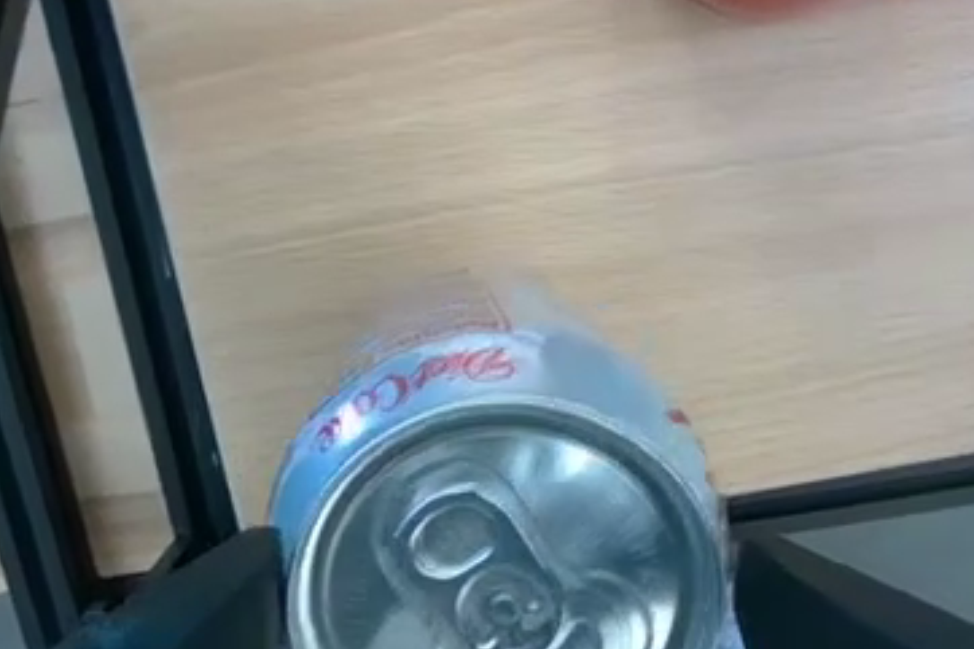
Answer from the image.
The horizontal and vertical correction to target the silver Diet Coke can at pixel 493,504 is three millimetres left and ten millimetres up.
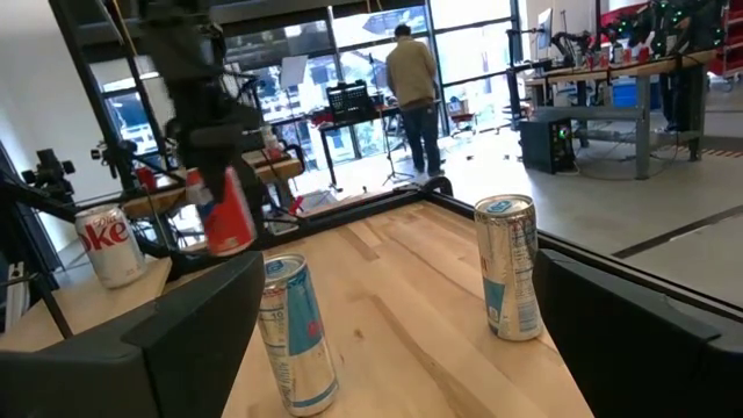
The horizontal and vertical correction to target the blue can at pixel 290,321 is seventy-three millimetres left and one hundred twenty-eight millimetres down.
